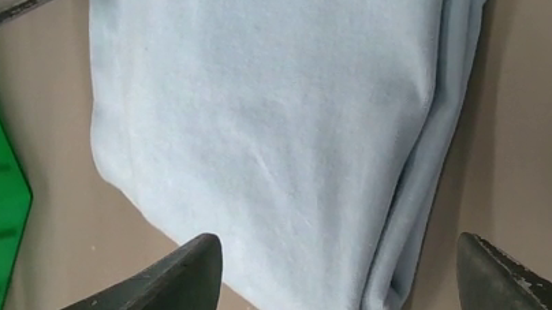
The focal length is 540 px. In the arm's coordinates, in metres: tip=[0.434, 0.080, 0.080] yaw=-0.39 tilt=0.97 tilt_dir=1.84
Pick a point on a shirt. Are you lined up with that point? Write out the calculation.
Shirt: at (269, 45)
Where the gripper would land, going straight down: (453, 207)
Gap right in the image ≈ -0.066 m
Gap up in the image ≈ 0.058 m
Image right, in the arm's axes = (cos(yaw), sin(yaw)) = (cos(-0.39), sin(-0.39)) = (0.925, -0.380)
Image up, in the arm's axes = (-sin(yaw), cos(yaw)) = (0.380, 0.925)
Move = gap right * image right + gap up * image up = -0.066 * (0.925, -0.380) + 0.058 * (0.380, 0.925) = (-0.039, 0.079) m
Goal = tip + move = (0.434, 0.080) + (-0.039, 0.079) = (0.395, 0.159) m
Length of the move = sqrt((-0.039)^2 + 0.079^2) = 0.088 m
Lined up (within 0.02 m)? 0.088 >= 0.02, so no
